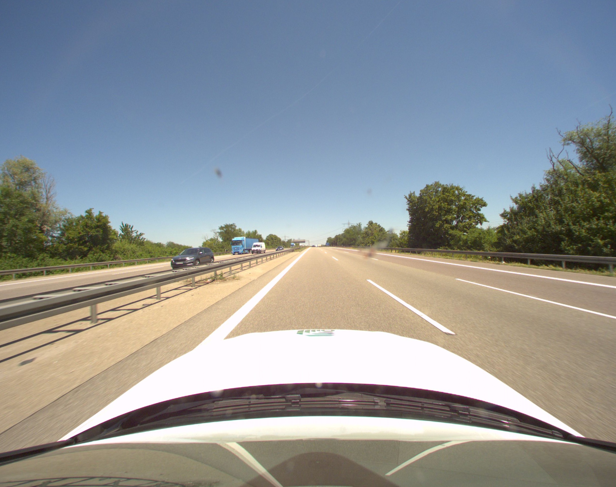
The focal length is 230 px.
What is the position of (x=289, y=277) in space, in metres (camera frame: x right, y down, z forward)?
(-0.84, 1.55, 10.86)

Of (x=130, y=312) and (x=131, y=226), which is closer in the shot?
(x=130, y=312)

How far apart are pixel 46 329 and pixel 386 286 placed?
866cm

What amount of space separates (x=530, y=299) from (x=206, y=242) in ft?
216

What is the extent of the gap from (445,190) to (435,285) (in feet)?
94.1

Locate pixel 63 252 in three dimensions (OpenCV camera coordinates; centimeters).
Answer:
(-2735, 100, 2675)

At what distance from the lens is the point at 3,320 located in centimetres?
329

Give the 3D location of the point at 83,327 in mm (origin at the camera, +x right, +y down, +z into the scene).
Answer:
(-4404, 1624, 4690)

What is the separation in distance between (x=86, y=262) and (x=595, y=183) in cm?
4444

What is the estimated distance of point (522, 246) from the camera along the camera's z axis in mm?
16205

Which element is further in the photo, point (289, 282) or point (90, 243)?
point (90, 243)

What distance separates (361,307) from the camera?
219 inches

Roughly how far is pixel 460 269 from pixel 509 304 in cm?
828

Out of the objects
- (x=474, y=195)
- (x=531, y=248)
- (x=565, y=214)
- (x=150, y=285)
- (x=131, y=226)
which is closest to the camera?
(x=150, y=285)

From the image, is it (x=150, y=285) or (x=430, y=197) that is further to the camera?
(x=430, y=197)

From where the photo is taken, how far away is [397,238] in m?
50.4

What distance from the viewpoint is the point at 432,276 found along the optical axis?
34.3 feet

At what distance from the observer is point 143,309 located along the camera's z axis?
233 inches

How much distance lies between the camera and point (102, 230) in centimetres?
2929

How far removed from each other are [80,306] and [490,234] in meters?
31.1

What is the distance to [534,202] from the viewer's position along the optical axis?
1787 cm

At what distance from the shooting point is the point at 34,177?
1035 inches

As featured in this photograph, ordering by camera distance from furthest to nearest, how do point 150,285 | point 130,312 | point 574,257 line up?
point 574,257
point 150,285
point 130,312
